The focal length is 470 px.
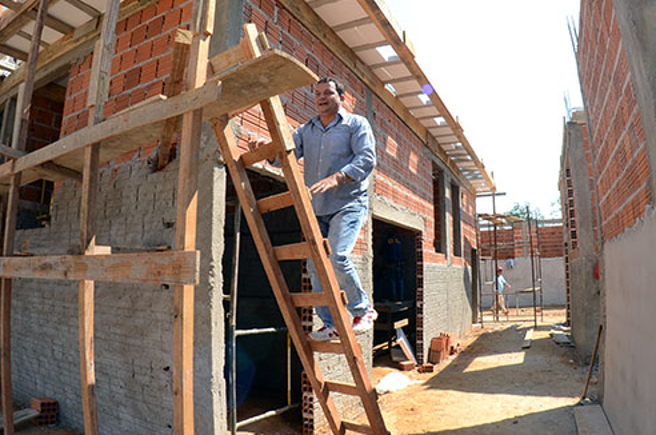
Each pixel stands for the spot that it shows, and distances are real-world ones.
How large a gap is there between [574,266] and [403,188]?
495cm

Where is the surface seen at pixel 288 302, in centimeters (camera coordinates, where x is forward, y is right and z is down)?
(374, -31, 67)

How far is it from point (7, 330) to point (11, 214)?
3.40 ft

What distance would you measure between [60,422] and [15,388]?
1250 mm

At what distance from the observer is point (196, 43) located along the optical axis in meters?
2.75

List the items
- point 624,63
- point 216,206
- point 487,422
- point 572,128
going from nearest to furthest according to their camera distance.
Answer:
point 624,63, point 216,206, point 487,422, point 572,128

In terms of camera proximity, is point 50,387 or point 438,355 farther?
point 438,355

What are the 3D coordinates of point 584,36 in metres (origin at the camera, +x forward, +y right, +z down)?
(5.15, 2.87, -2.02)

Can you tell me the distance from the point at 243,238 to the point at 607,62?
5871 mm

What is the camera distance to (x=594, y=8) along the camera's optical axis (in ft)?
14.3

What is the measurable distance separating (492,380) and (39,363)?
6.30 metres

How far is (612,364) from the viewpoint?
4340 millimetres

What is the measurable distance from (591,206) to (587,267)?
1308 millimetres

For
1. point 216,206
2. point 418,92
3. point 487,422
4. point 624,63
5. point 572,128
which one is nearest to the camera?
point 624,63

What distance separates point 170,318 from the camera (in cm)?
422

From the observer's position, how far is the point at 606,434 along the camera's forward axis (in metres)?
4.07

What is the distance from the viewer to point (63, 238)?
5.56 m

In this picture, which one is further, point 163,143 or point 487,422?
point 487,422

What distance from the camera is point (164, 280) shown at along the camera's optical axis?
2469mm

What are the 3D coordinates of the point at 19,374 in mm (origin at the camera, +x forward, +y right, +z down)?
(6079, -3955, 2004)

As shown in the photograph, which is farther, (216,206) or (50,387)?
(50,387)

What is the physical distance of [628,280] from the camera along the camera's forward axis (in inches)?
144

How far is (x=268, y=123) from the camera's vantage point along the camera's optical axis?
329 cm
